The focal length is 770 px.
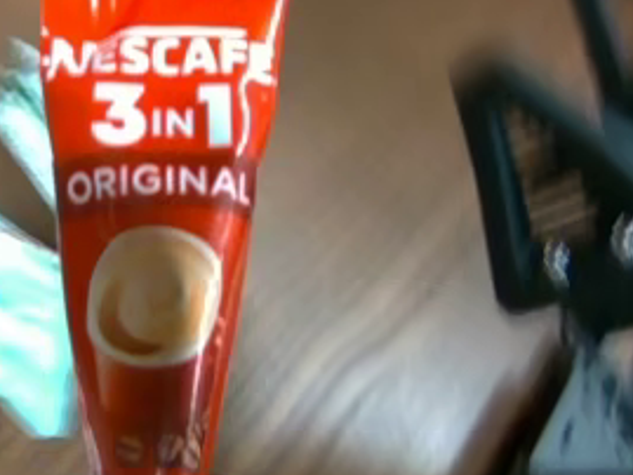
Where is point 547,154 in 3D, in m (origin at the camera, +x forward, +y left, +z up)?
(0.226, -0.061, 0.023)

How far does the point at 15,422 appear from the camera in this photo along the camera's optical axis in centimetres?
29.2

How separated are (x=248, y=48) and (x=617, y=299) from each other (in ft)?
0.530

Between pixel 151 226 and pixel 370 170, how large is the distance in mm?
383

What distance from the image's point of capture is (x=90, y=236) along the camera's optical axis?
9.1 cm

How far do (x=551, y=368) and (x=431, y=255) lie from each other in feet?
0.374

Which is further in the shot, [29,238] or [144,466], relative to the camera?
[29,238]

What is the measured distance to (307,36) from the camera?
0.469 m

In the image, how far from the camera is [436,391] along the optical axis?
1.479 ft

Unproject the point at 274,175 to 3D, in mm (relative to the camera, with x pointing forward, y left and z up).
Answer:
(419, 25, 34)

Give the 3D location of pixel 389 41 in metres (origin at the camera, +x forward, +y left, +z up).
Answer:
(0.516, -0.044, 0.127)

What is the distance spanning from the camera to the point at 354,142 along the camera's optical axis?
0.467 meters

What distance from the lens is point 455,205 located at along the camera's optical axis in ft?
1.669

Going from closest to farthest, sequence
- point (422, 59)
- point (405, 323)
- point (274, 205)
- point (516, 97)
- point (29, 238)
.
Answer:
point (516, 97) < point (29, 238) < point (274, 205) < point (405, 323) < point (422, 59)

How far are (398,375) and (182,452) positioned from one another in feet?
1.163

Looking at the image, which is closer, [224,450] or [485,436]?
[224,450]

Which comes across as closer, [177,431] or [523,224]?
[177,431]

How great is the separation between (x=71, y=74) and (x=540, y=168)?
163 mm

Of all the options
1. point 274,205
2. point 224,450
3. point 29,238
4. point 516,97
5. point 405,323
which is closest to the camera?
point 516,97

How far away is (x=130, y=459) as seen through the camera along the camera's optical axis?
88 mm

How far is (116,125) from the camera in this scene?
0.303 feet

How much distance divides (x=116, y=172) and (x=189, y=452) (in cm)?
3.5

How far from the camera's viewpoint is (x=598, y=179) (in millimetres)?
220
